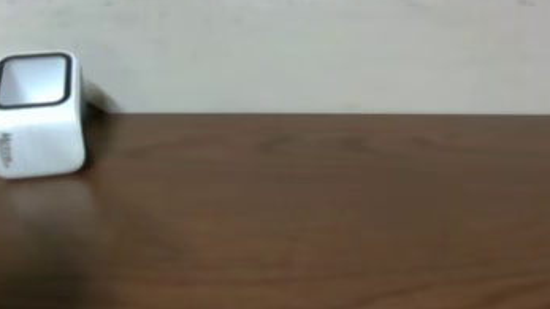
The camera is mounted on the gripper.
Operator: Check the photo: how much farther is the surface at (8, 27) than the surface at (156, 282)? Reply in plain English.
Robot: The front-to-back separation from the surface at (156, 282) back to the surface at (8, 27) is 21.3 cm.
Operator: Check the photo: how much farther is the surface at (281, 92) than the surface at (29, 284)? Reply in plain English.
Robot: The front-to-back separation from the surface at (29, 284) back to the surface at (281, 92) is 25.7 cm.
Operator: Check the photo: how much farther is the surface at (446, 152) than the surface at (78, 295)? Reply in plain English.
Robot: The front-to-back separation from the surface at (78, 295) back to the surface at (446, 152) is 19.2 cm.
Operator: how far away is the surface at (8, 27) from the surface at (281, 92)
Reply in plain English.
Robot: The surface at (281, 92) and the surface at (8, 27) are 31.0 cm apart.
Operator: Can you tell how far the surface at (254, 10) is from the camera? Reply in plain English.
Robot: The range from the camera to the surface at (254, 10) is 55.7 cm.
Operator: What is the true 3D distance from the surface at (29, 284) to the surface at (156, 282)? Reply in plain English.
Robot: Straight-line distance, the surface at (29, 284) to the surface at (156, 282): 8.9 cm.
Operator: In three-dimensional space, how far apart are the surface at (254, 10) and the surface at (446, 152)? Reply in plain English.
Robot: From the surface at (254, 10) to the surface at (446, 152) it is 24.9 cm.
